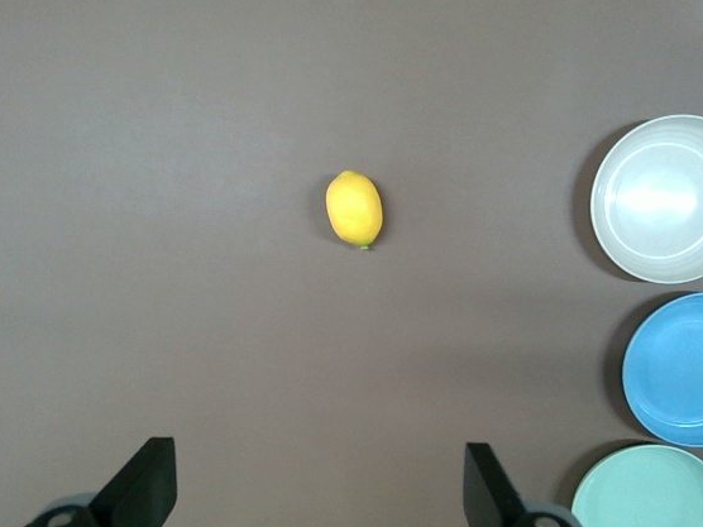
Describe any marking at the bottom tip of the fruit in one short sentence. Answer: It has a small green spot at its tip.
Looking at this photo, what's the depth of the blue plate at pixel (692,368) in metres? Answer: around 0.612 metres
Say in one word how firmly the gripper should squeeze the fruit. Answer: Gently
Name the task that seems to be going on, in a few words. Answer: Putting the lemon on a plate
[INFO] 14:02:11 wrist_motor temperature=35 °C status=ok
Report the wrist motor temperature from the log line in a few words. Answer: 35 °C
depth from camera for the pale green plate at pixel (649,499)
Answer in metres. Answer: around 0.631 metres
